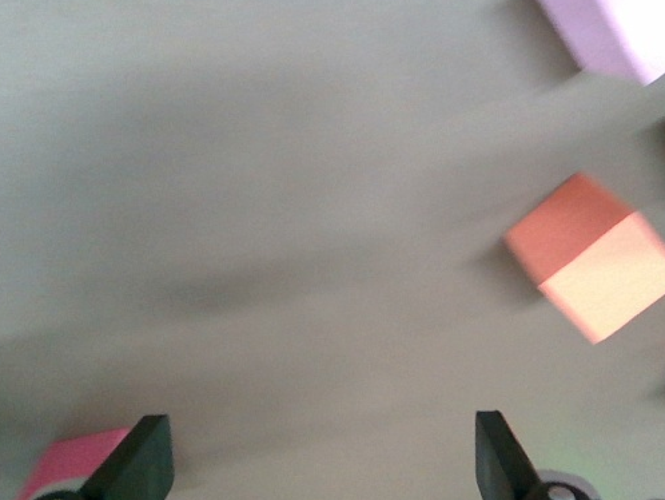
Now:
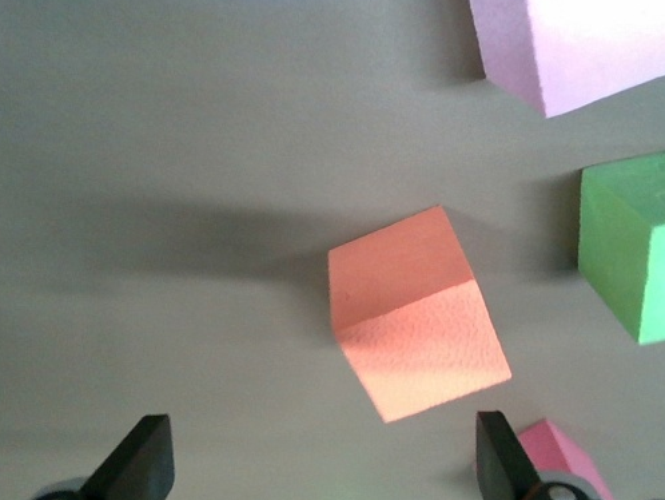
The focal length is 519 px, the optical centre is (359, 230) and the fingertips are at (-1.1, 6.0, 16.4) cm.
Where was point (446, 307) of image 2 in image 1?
[618, 240]
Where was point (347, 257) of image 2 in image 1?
[525, 231]
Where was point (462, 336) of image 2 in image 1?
[637, 257]
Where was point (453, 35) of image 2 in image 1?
[547, 50]
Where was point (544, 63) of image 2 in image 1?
[633, 51]
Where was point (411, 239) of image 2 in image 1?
[569, 202]
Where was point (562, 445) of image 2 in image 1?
out of view
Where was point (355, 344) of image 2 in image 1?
[558, 289]
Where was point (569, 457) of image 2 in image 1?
out of view
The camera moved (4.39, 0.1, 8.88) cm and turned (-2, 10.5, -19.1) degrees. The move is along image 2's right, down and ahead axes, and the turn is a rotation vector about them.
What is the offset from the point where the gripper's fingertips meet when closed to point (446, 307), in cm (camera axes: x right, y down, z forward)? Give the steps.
Match in image 1: (618, 240)
Lens distortion: small
With the camera's turn undone = (618, 240) rotated by (2, -10.5, 19.1) degrees = (496, 285)
Shift in x = 496 − 446 = 50 px
Pixels from centre = 496 − 359 = 137 px
Depth = (focal length × move right − pixels from centre × move ahead) ÷ shift = (519 × 4.39 − 137 × 8.88) ÷ 50 = (2278.41 − 1216.56) ÷ 50 = 1061.85 ÷ 50 = 21.2 cm
Right of the camera = (x − centre x) × depth ÷ focal length = (446 − 359) × 21.2 ÷ 519 = 3.6 cm
Down from the camera = (y − centre y) × depth ÷ focal length = (307 − 230) × 21.2 ÷ 519 = 3.1 cm
Offset = (right, down, depth) − fingertips = (3.6, 3.1, 21.2) − (-1.1, 6.0, 16.4) = (4.7, -2.9, 4.8) cm
If I closed now, would that point be between the fingertips? no
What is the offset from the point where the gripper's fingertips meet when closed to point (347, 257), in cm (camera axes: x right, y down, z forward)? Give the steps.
Match in image 1: (525, 231)
Lens distortion: small
With the camera's turn undone = (525, 231) rotated by (2, -10.5, 19.1) degrees = (420, 250)
Shift in x = 420 − 347 = 73 px
Pixels from centre = 420 − 359 = 61 px
Depth = (focal length × move right − pixels from centre × move ahead) ÷ shift = (519 × 4.39 − 61 × 8.88) ÷ 73 = (2278.41 − 541.68) ÷ 73 = 1736.73 ÷ 73 = 23.8 cm
Right of the camera = (x − centre x) × depth ÷ focal length = (347 − 359) × 23.8 ÷ 519 = -0.6 cm
Down from the camera = (y − centre y) × depth ÷ focal length = (257 − 230) × 23.8 ÷ 519 = 1.2 cm
Offset = (right, down, depth) − fingertips = (-0.6, 1.2, 23.8) − (-1.1, 6.0, 16.4) = (0.5, -4.8, 7.4) cm
If I closed now, would that point be between the fingertips? no
